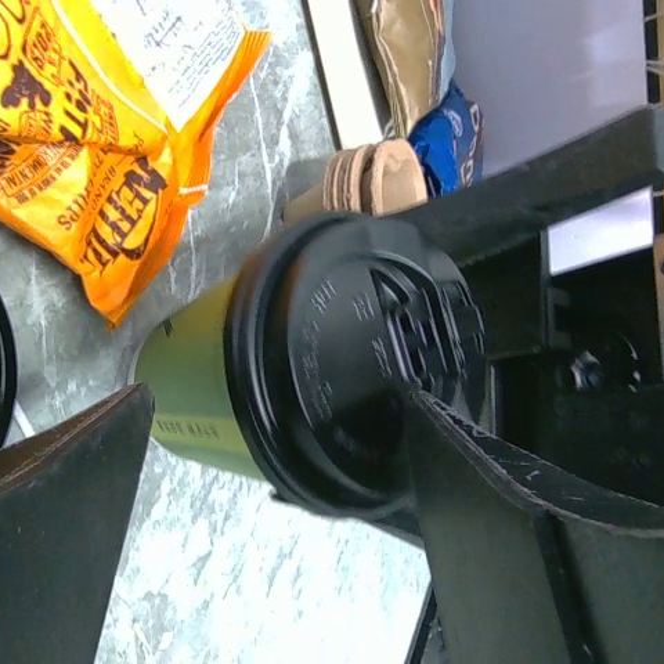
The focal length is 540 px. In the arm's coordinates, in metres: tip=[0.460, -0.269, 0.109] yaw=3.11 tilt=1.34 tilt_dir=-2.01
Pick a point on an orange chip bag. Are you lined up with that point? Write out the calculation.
Orange chip bag: at (17, 100)
Going straight down, the gripper lands at: (275, 399)
Gap right in the picture ≈ -0.056 m
Gap up in the picture ≈ 0.077 m
Picture right, in the arm's axes = (cos(yaw), sin(yaw)) = (cos(3.11), sin(3.11)) = (-1.000, 0.032)
Picture up, in the arm's axes = (-sin(yaw), cos(yaw)) = (-0.032, -1.000)
Move = gap right * picture right + gap up * picture up = -0.056 * (-1.000, 0.032) + 0.077 * (-0.032, -1.000) = (0.054, -0.079) m
Target = tip + move = (0.460, -0.269) + (0.054, -0.079) = (0.514, -0.348) m
Distance to move = sqrt(0.054^2 + (-0.079)^2) = 0.096 m
Lined up (within 0.02 m)? 0.096 >= 0.02, so no
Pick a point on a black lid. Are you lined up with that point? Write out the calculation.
Black lid: at (361, 311)
Going straight down, the gripper lands at: (275, 399)
Gap right in the picture ≈ 0.006 m
Gap up in the picture ≈ 0.023 m
Picture right, in the arm's axes = (cos(yaw), sin(yaw)) = (cos(3.11), sin(3.11)) = (-1.000, 0.032)
Picture up, in the arm's axes = (-sin(yaw), cos(yaw)) = (-0.032, -1.000)
Move = gap right * picture right + gap up * picture up = 0.006 * (-1.000, 0.032) + 0.023 * (-0.032, -1.000) = (-0.007, -0.023) m
Target = tip + move = (0.460, -0.269) + (-0.007, -0.023) = (0.453, -0.292) m
Distance to move = sqrt((-0.007)^2 + (-0.023)^2) = 0.024 m
Lined up (within 0.02 m)? 0.024 >= 0.02, so no
